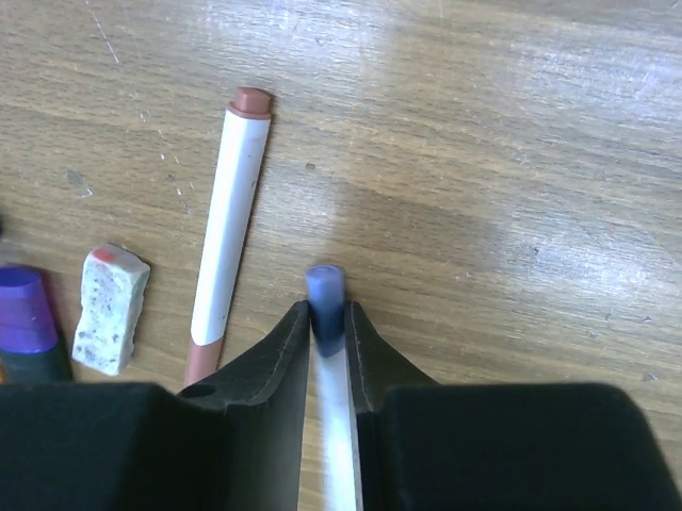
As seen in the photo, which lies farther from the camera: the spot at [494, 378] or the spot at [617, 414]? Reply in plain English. Of the two, the spot at [494, 378] and the spot at [617, 414], the farther is the spot at [494, 378].
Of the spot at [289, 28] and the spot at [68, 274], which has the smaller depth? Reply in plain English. Of the spot at [289, 28] and the spot at [68, 274], the one in front from the camera's view is the spot at [289, 28].
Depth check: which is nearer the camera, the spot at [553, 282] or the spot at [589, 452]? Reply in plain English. Checking the spot at [553, 282] against the spot at [589, 452], the one with less depth is the spot at [589, 452].
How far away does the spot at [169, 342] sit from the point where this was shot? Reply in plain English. Looking through the camera, the spot at [169, 342] is about 17.4 cm away.
